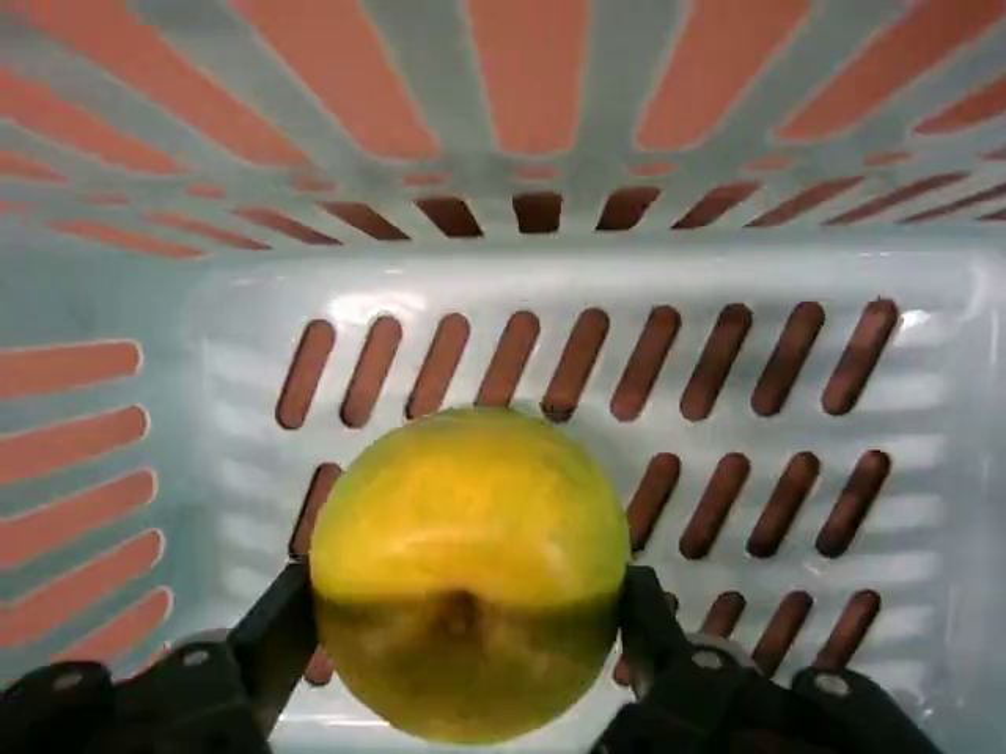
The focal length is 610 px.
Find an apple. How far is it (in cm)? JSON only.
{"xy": [469, 567], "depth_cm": 12.1}
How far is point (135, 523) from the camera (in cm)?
17.7
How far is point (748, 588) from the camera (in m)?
0.200
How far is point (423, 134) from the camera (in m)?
0.083
